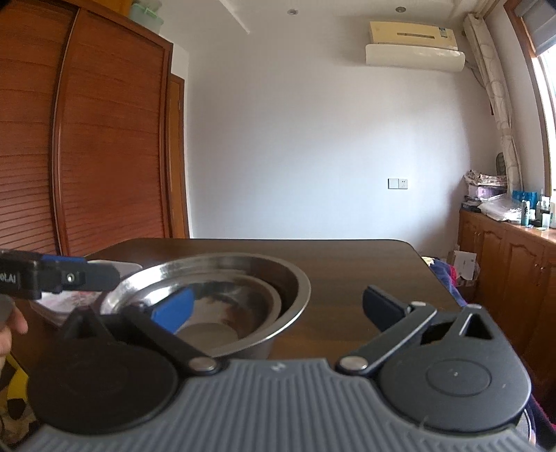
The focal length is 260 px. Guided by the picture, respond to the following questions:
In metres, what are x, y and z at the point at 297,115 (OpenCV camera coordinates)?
(0.120, -0.920, 1.948)

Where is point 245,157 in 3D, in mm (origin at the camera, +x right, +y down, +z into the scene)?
(-316, -610, 2129)

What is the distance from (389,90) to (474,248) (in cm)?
135.8

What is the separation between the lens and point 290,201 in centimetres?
209.8

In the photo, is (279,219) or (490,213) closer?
(490,213)

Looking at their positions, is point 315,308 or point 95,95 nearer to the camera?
point 315,308

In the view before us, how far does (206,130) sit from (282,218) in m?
1.072

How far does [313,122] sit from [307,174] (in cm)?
42.7

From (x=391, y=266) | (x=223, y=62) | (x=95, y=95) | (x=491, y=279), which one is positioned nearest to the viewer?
(x=391, y=266)

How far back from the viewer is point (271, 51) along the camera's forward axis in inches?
74.07

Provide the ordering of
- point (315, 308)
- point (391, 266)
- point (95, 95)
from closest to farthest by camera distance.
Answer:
point (315, 308)
point (391, 266)
point (95, 95)

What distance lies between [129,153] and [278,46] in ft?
5.392

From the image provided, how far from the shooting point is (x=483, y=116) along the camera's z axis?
148.3 centimetres

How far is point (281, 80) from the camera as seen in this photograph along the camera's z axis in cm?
191.7

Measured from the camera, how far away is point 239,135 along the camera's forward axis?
210.7 cm

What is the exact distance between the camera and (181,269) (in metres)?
0.196

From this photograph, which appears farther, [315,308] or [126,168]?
[126,168]

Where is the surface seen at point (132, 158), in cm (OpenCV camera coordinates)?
(-73.6, -34.6, 107.7)

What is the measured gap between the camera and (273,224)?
2.176 meters

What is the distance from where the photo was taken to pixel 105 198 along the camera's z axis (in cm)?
93.4

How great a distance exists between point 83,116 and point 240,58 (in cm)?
170.1

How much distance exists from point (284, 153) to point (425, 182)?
1.162 metres

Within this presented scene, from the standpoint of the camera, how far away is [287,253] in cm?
43.3
